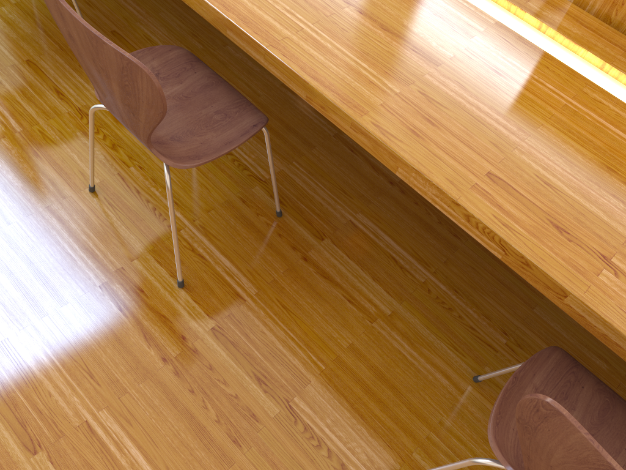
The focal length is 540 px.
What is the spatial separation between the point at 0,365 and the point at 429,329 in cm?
107

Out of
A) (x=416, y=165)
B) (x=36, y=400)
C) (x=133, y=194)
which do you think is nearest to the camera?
(x=416, y=165)

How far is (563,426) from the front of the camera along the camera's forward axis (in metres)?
0.67

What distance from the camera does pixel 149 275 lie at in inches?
57.1

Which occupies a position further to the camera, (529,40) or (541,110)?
(529,40)

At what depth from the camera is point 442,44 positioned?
1.19 m

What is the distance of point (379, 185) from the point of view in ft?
5.71

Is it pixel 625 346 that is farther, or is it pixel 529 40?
pixel 529 40

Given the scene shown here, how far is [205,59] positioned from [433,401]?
139cm

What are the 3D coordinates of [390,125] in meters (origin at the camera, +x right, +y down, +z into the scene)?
(0.15, -0.21, 1.03)

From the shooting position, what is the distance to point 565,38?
1.28 metres

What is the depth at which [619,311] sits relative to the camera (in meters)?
0.87

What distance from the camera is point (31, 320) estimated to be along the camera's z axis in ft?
4.39

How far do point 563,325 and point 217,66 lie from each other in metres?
1.42

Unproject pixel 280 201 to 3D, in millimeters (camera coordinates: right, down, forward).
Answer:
(-99, -101, 1646)

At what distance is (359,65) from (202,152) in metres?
0.39

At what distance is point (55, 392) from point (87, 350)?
0.37ft

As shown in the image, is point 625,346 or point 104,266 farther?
point 104,266

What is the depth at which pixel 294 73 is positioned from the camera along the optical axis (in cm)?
107

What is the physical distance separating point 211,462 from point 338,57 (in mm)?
925

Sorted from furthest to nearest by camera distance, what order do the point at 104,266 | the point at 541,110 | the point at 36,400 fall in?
1. the point at 104,266
2. the point at 36,400
3. the point at 541,110

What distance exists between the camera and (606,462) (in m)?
0.64

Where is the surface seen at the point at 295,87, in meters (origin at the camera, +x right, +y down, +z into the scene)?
(-0.04, -0.30, 1.10)
